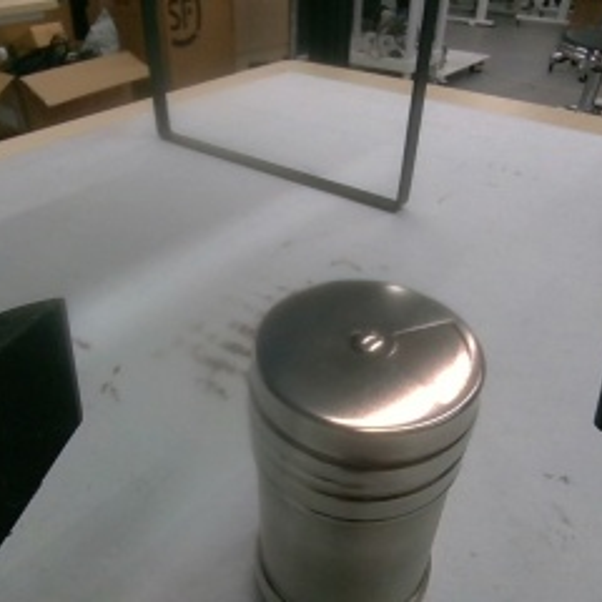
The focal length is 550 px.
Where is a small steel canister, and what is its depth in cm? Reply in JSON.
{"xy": [364, 440], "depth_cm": 8.0}
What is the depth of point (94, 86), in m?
2.03
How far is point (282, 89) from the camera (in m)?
0.51
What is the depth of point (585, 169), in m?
0.36
